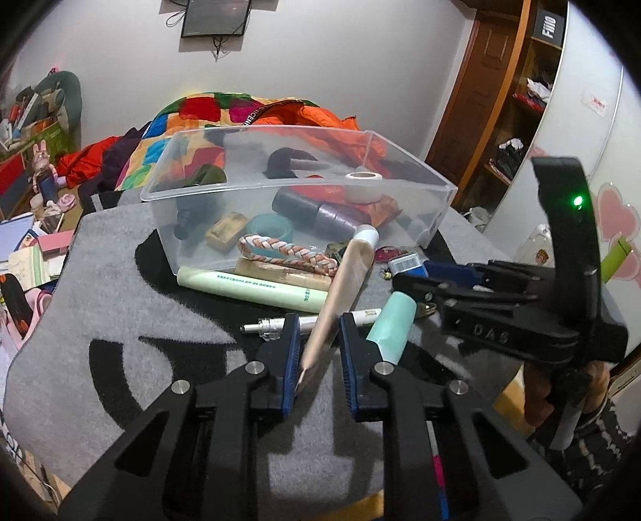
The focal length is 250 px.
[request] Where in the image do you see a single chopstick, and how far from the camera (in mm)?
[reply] no single chopstick in this image
[request] how far away is the beige tube at pixel [344, 287] from the camera in this shot
[reply] around 157 mm
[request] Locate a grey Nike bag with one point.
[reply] not in the image
[request] Where in the image do you see a mint tube, and how far from the camera (in mm)?
[reply] [391, 331], 138 mm
